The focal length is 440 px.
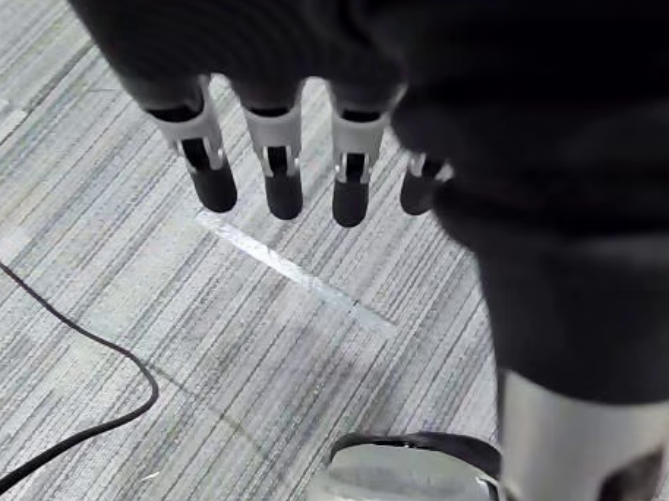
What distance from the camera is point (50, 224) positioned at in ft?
2.234

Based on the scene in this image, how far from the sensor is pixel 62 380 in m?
0.579

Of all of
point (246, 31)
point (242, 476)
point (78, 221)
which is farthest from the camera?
point (78, 221)

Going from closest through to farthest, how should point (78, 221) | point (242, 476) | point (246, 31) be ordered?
point (246, 31) → point (242, 476) → point (78, 221)

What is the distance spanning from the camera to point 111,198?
0.691 m

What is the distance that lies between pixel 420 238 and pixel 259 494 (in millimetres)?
389

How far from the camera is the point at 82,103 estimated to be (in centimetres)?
75.7

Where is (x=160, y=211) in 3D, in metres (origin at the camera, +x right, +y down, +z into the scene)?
(-0.260, -0.056, 0.678)

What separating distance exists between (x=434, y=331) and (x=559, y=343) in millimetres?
484

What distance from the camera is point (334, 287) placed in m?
0.607

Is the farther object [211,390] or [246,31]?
[211,390]

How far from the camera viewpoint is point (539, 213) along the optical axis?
0.076 m

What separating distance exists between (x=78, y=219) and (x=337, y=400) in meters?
0.475

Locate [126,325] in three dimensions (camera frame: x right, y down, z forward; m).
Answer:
(-0.289, 0.106, 0.613)

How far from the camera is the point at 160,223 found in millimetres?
671

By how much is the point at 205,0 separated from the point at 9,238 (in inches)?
30.39

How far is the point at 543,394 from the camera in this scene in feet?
0.315

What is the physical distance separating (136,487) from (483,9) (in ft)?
2.021

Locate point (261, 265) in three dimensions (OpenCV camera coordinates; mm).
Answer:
(-104, 23, 632)

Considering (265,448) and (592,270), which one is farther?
(265,448)

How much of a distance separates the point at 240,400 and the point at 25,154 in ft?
1.745

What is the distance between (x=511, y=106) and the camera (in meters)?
0.070

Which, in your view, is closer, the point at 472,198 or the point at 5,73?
the point at 472,198
